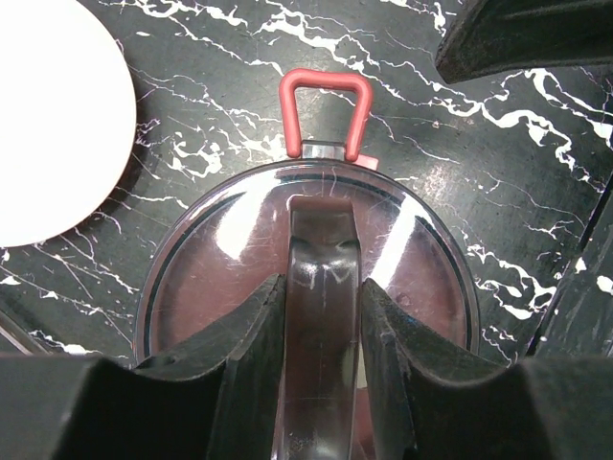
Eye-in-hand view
**The spot at pixel (436, 155) or the spot at pixel (311, 338): which one is nearer the camera?**
spot at pixel (311, 338)

**Say the depth of the spot at pixel (59, 105). (Unit: cm) A rough figure will do.**
33

**Range to the spot at pixel (192, 46) (cm)? A rough figure will do.**
34

**What's the straight distance from the spot at pixel (306, 275) over to the spot at pixel (90, 177) (cm)? A rough figure will do.**
26

**In terms of depth, which comes first from the camera: the spot at pixel (306, 275) or the spot at pixel (0, 321)?**
spot at pixel (306, 275)

**Estimate how far from the lens the spot at pixel (90, 177) is. (Unit: cm) A rough figure will do.**
33

**If I drew a straight line from the spot at pixel (0, 321) to the spot at pixel (59, 105), how long would it be (cm)? A rough figure will do.**
18

**dist the spot at pixel (311, 338) to the spot at pixel (436, 155) (cm)? A rough figure will do.**
26

